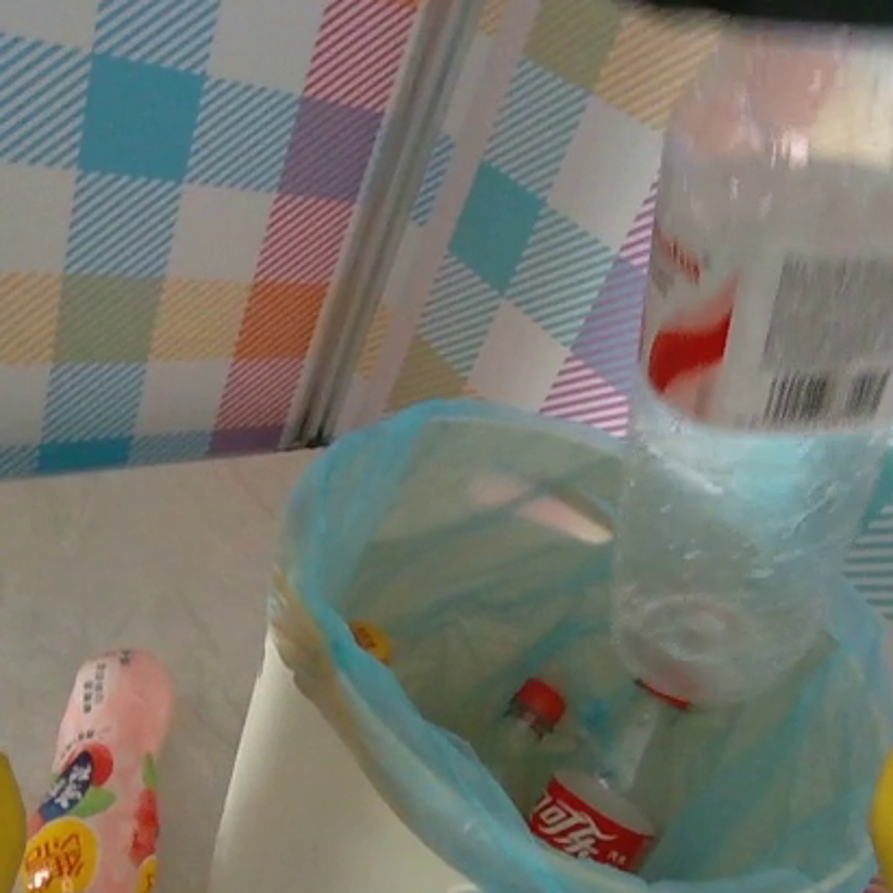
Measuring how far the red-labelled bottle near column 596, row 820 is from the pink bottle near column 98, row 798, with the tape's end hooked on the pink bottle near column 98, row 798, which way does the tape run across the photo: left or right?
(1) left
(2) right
2
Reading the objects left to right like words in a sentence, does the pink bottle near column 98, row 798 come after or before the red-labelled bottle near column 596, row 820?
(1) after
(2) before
2
